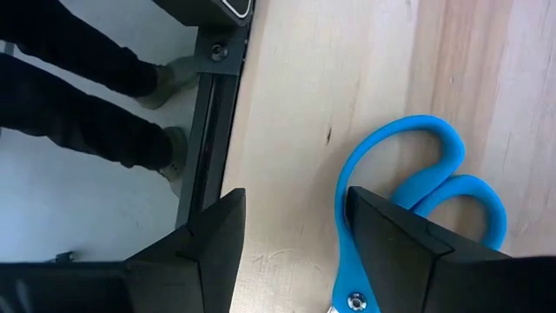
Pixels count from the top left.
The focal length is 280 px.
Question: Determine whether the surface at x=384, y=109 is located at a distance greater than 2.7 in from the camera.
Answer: Yes

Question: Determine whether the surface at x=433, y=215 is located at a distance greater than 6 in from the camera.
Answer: No

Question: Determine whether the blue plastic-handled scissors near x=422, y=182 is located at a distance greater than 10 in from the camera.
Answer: No

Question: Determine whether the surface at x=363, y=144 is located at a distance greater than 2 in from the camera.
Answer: Yes

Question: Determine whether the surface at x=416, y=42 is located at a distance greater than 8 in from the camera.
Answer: No

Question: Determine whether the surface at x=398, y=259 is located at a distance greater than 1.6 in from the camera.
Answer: Yes

